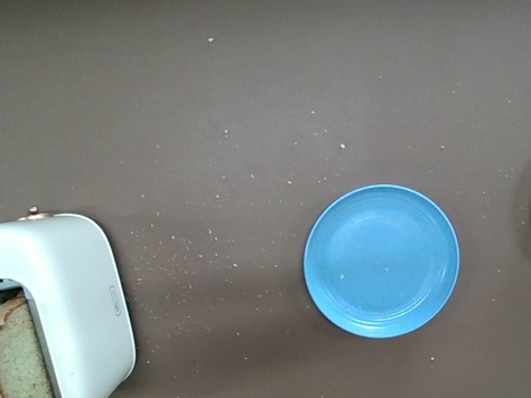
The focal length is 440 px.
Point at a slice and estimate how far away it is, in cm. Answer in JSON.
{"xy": [7, 363], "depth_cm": 36.2}
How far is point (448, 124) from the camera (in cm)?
55.0
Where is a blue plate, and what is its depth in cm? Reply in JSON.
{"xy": [383, 246], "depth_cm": 56.2}
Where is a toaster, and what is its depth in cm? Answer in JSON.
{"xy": [49, 256], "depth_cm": 41.6}
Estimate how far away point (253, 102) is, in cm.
53.9
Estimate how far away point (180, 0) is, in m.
0.518
